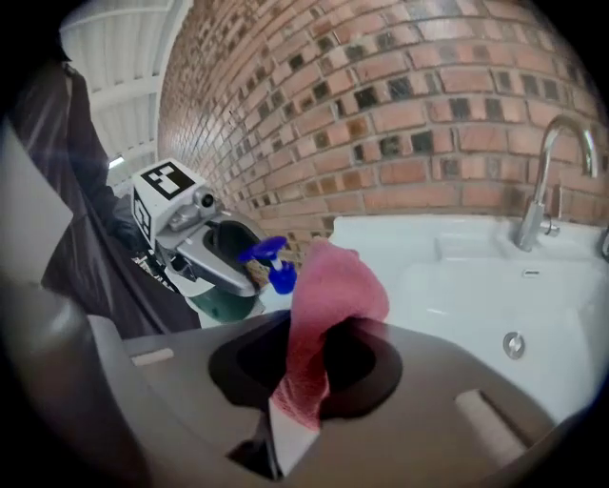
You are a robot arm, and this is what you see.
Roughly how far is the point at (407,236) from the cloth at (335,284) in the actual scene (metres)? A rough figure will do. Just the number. 0.34
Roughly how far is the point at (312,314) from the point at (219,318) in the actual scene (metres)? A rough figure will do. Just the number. 1.58
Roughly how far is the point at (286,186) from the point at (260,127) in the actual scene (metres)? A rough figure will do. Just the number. 0.24
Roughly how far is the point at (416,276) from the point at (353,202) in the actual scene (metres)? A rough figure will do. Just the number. 0.26
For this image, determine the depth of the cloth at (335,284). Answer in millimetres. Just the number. 84
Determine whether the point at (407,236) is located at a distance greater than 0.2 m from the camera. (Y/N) Y.
